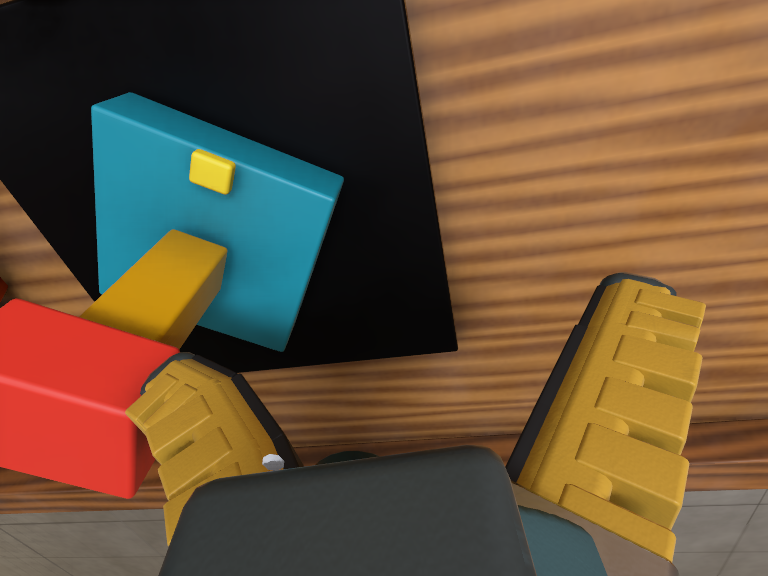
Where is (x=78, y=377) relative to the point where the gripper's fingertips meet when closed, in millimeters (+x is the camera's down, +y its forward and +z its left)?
(7, -13, 91)

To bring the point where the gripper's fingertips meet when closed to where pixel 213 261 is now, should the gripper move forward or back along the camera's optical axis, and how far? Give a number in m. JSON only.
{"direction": "forward", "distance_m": 0.061}

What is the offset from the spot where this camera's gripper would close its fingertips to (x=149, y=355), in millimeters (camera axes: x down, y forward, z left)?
(3, 0, 78)

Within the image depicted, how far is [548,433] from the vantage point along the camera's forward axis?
0.079 metres

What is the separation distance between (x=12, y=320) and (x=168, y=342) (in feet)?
0.158

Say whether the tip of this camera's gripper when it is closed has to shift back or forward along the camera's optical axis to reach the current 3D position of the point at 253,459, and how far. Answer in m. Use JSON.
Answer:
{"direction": "back", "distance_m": 0.042}

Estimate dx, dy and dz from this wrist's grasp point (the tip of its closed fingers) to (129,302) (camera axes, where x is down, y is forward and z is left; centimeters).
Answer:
(-1.3, 2.7, 10.1)

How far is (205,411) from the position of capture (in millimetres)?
100

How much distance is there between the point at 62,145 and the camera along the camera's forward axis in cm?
21.8

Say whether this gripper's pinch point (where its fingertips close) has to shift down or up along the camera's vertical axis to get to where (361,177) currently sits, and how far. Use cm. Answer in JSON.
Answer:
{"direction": "up", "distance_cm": 7.6}

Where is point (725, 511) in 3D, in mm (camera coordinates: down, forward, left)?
(974, 1797, -1488)

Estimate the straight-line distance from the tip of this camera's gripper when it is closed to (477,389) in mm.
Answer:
216

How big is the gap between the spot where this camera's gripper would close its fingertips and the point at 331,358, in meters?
0.176

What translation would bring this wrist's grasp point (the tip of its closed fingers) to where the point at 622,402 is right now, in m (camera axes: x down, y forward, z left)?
(0.004, -0.049, -0.041)

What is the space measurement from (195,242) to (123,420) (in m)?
0.101

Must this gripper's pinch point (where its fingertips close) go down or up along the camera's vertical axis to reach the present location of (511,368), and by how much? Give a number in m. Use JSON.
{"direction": "down", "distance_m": 0.042}

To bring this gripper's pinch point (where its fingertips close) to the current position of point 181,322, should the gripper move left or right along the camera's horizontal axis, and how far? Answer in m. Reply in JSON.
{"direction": "left", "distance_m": 0.088}

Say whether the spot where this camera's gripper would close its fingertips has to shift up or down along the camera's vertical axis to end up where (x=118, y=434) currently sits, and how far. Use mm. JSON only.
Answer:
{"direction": "down", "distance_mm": 24}

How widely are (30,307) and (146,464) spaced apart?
63mm

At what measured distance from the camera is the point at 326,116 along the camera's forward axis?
0.199m
